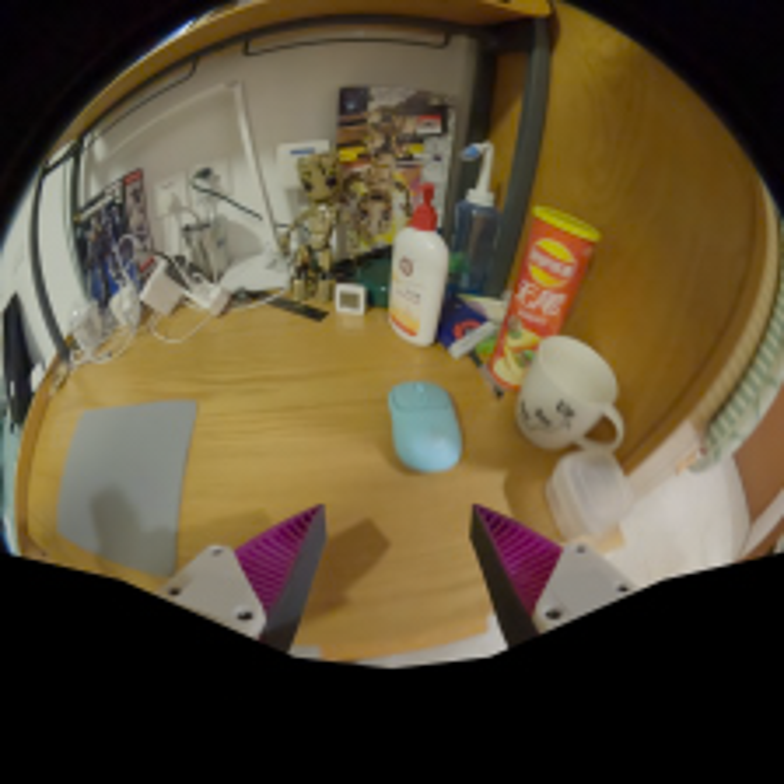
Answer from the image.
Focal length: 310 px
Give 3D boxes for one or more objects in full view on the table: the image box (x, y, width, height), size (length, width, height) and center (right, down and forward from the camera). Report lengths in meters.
- clear plastic container: [546, 452, 88, 87], [0.088, 0.084, 0.044], [0.191, 0.104, 0.240] m

